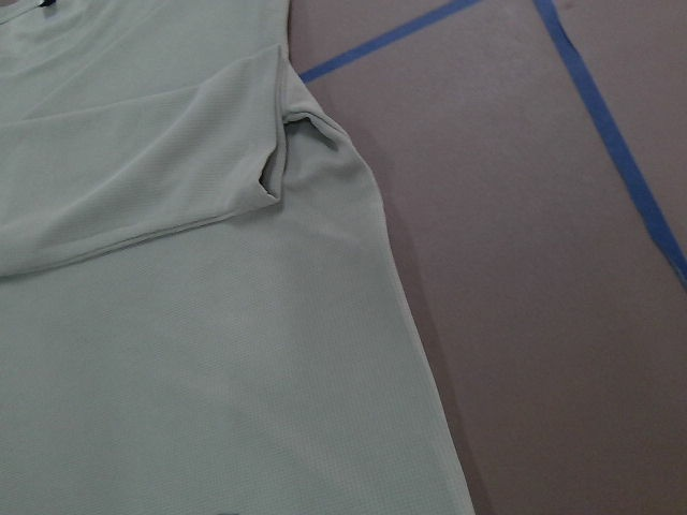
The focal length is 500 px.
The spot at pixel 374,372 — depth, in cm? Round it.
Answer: I'd estimate 28 centimetres.
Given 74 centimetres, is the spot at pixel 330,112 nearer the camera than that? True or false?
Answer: true
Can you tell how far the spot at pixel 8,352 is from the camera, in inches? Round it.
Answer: 15 inches, roughly.
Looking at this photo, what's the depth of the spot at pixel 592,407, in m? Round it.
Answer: About 0.24 metres from the camera.
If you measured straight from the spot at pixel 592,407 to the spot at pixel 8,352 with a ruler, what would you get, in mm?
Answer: About 411 millimetres, straight-line.
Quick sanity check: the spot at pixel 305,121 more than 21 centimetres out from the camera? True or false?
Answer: true
